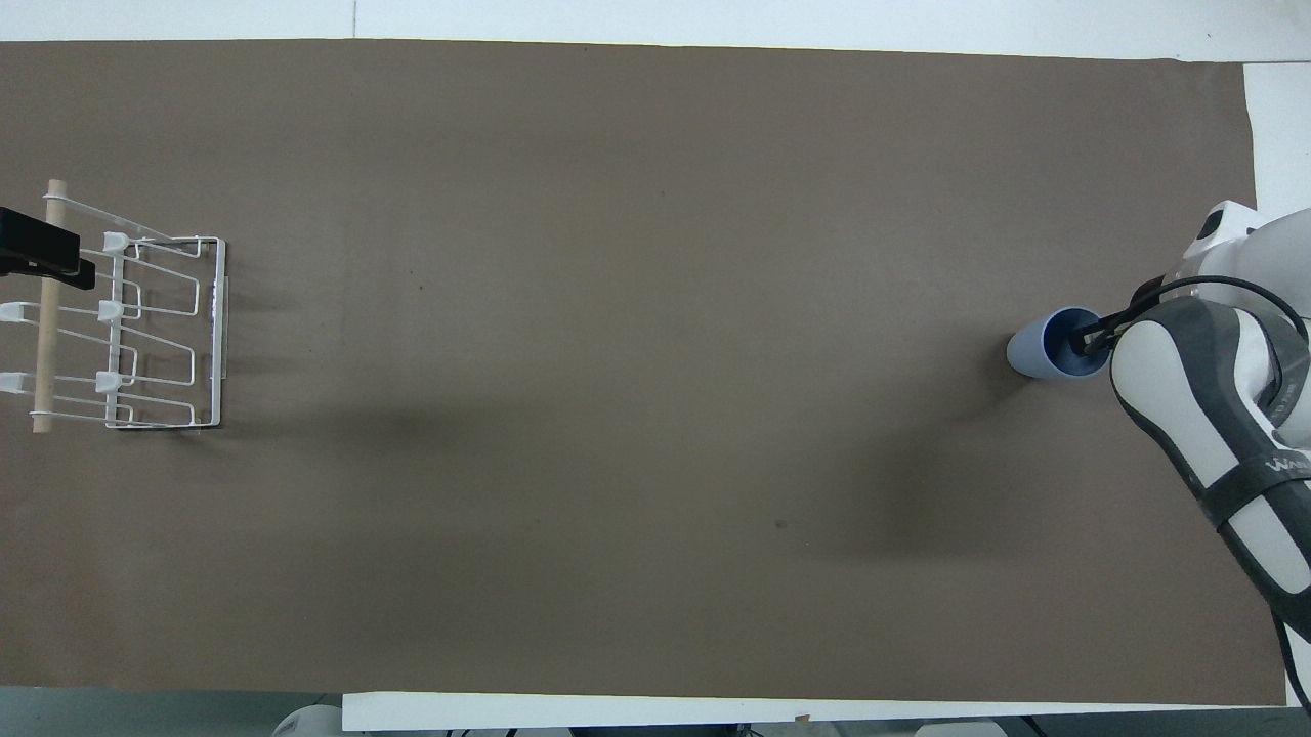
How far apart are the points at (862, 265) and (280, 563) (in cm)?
78.7
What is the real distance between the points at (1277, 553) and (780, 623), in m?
0.507
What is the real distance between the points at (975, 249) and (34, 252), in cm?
91.4
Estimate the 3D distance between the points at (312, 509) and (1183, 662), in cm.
104.2
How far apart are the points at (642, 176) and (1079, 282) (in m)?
0.556
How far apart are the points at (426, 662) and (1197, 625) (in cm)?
91.0
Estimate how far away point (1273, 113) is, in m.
0.883
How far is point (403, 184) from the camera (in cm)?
87.3
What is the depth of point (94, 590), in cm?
81.3
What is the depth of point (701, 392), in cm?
85.2
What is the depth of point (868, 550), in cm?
83.8
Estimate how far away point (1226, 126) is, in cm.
88.0
